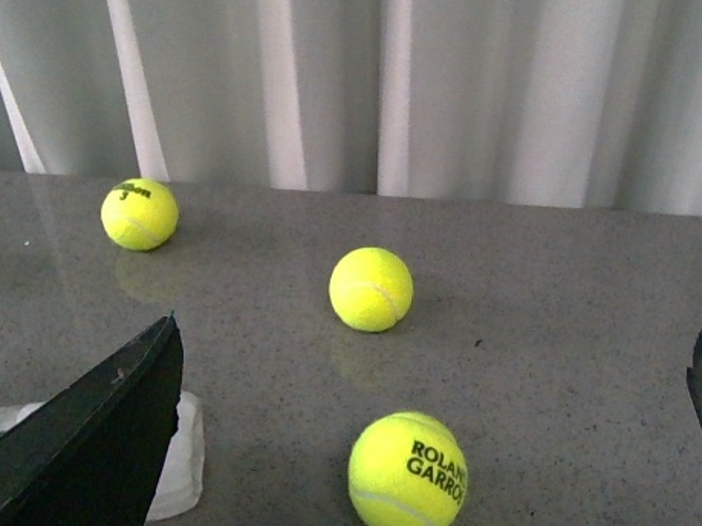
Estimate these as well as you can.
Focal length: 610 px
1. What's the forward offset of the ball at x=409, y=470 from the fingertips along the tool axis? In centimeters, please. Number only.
13
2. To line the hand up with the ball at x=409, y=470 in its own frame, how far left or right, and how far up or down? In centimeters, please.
right: 1 / down: 21
